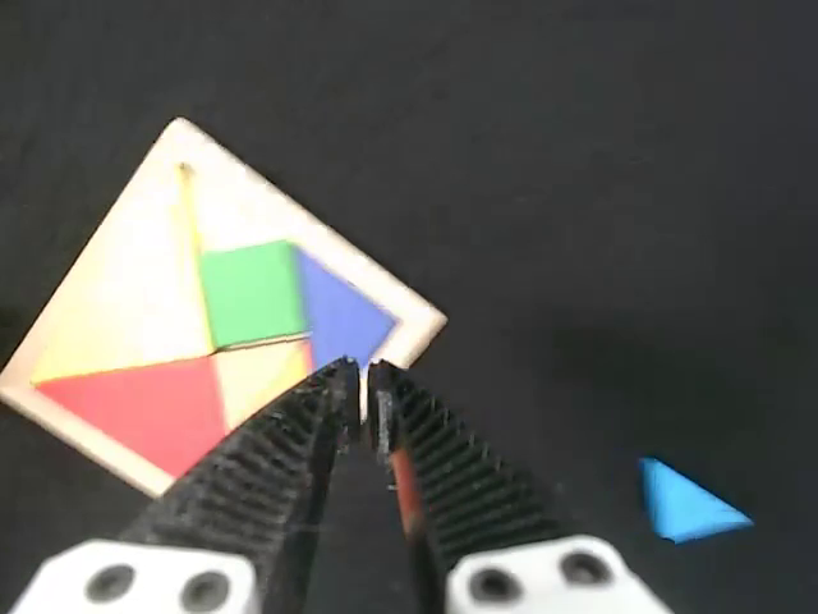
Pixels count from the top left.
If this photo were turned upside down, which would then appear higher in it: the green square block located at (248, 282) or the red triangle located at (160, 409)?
The red triangle
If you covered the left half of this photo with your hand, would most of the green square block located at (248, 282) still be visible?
No
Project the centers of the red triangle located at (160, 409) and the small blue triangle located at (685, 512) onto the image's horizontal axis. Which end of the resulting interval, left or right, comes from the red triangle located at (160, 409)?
Left
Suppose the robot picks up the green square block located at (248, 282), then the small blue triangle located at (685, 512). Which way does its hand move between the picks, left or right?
Right
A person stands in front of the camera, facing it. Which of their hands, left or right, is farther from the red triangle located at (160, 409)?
Left
